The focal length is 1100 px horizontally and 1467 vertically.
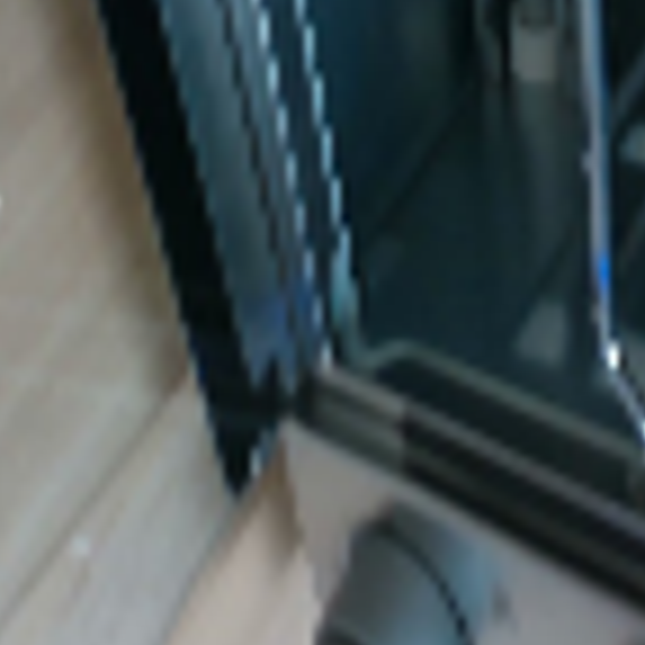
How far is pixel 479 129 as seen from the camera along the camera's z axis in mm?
295

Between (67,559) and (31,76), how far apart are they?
8.1 cm

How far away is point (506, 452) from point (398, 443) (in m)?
0.026

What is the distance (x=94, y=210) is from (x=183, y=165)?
0.025 meters

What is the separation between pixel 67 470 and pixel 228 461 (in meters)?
0.038

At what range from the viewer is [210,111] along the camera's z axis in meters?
0.225

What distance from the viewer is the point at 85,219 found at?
237mm

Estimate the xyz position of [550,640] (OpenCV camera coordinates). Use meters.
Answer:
(0.051, 0.053, 0.244)

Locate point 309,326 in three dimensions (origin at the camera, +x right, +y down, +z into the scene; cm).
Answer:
(-0.3, 0.1, 26.2)

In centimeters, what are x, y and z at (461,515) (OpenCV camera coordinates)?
(3.1, 3.2, 24.7)

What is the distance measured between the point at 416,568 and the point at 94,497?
0.075 metres

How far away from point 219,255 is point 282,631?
0.118 metres

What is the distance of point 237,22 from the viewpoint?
0.226 metres

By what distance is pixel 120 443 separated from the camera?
256 mm

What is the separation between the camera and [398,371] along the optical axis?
261 mm

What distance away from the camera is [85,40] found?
0.754 ft

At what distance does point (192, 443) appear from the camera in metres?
0.275

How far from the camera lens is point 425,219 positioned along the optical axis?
283mm
